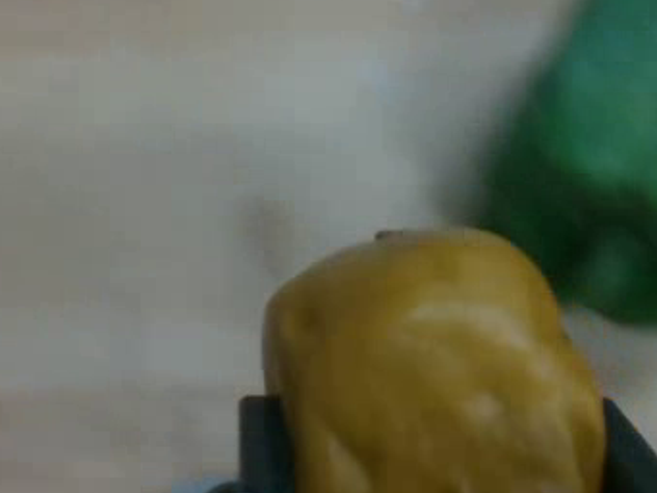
camera depth of point <503, 31> = 329 mm.
d(point <534, 239>, the potato at <444, 426>) = 141 mm.
sensor-to-potato at <444, 426> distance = 153 mm.
point <328, 85>–point <519, 463> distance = 188 mm.
point <236, 370> depth value = 302 mm.
range point <503, 31> to point <162, 370> = 133 mm.
